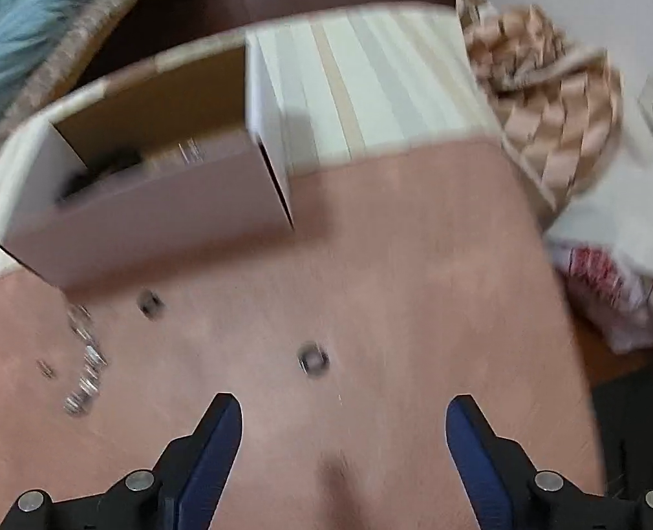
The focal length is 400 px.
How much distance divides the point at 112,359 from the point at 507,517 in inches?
8.70

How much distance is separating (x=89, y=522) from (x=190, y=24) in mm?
1926

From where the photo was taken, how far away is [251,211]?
0.702ft

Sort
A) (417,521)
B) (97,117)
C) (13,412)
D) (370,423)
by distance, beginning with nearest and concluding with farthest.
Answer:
1. (417,521)
2. (370,423)
3. (13,412)
4. (97,117)

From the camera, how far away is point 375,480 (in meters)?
0.156

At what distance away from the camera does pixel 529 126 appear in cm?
59.0

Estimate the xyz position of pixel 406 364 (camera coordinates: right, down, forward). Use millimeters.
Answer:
(38, 46, 181)

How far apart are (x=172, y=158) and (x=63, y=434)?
0.210 metres

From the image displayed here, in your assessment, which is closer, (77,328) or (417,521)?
(417,521)

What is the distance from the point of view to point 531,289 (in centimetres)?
18.8

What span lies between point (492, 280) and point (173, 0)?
2.422 m

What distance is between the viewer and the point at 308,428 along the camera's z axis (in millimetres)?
173

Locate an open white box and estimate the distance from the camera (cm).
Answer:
(165, 196), 19.1 cm

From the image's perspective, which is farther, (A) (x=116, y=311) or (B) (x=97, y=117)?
(B) (x=97, y=117)

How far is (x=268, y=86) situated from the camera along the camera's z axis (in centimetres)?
25.0

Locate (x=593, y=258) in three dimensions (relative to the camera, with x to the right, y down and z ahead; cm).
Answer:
(37.4, -1.6, 47.1)

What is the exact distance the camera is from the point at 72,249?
0.677ft

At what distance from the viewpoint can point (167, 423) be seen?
0.184m

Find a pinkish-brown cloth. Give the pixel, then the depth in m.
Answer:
[411,274], 0.204 m
